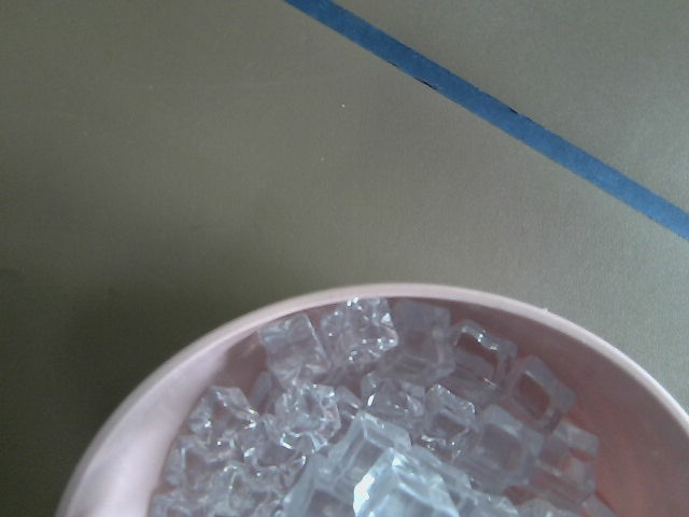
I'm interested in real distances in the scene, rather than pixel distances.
**Please determine how far apart pixel (646, 447) and pixel (377, 350) are. Roughly is fine.**
91 mm.

**Which of these two is further from the camera: pixel (396, 335), pixel (567, 168)?**
Pixel (567, 168).

**Find which of pixel (377, 350) and pixel (45, 123) lies farther from the camera.**
Pixel (45, 123).

**Distance of pixel (545, 256) from the lens? Roughly is fine.**
226 mm.

**what's the real distance pixel (396, 335) to pixel (567, 168)
Roughly is fine.**
115 mm.

**Report the depth value at pixel (646, 447). Roughly is fine.**
158 mm.

